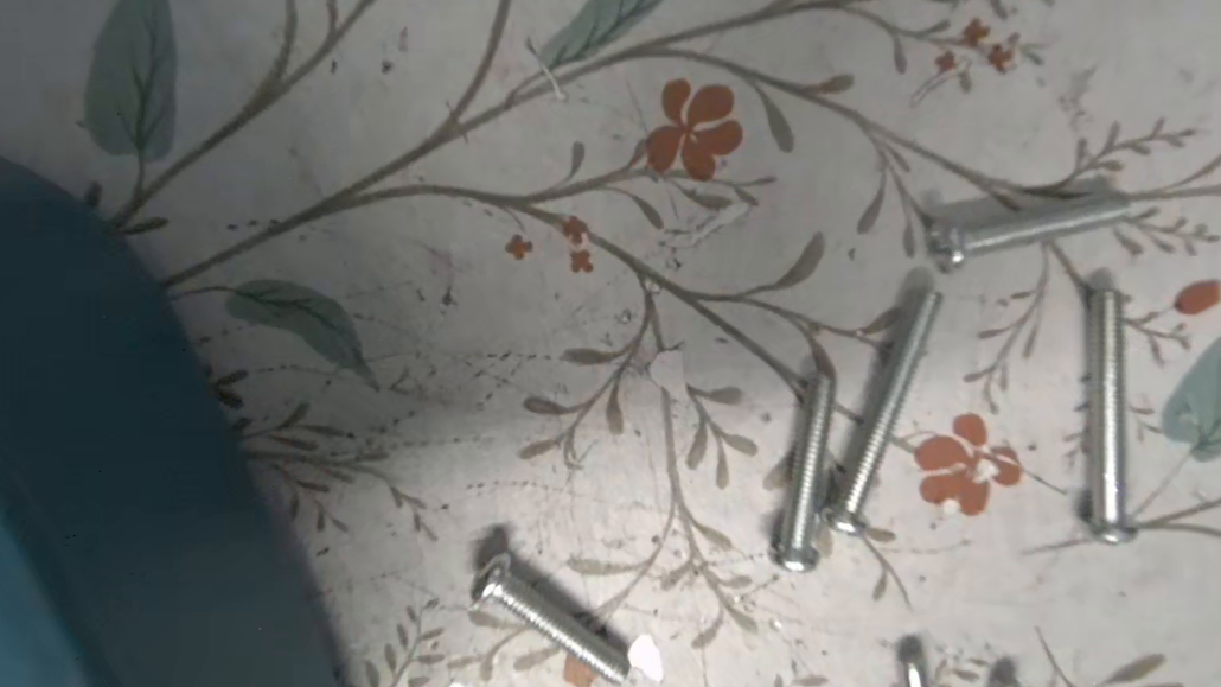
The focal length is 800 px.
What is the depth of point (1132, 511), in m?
0.154
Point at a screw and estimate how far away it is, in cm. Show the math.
Position in the image: (848, 513)
Opposite edges: (842, 533), (923, 289)
Size in the image = sqrt((923 - 842)^2 + (533 - 289)^2) = 257 px
Real size ≈ 4.3 cm
Distance = focal length * real size / size in the image = 800 * 4.3 / 257 = 13.4 cm
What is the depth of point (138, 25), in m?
0.130
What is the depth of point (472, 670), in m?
0.155
